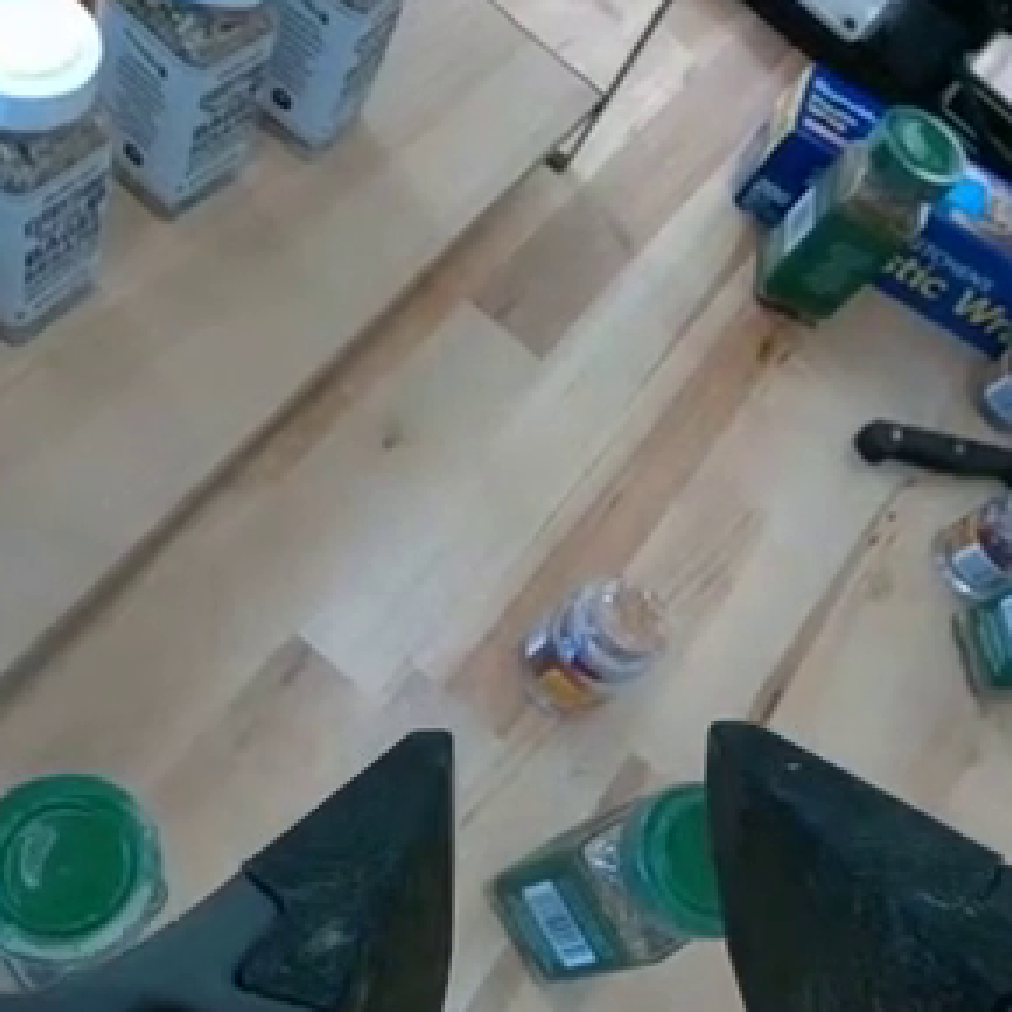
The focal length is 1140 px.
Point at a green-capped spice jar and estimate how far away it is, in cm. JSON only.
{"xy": [611, 898], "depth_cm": 33.6}
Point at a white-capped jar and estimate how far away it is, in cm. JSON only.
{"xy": [12, 145], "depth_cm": 30.7}
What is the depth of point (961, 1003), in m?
0.061
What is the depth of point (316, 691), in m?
0.417
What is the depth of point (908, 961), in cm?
6.6
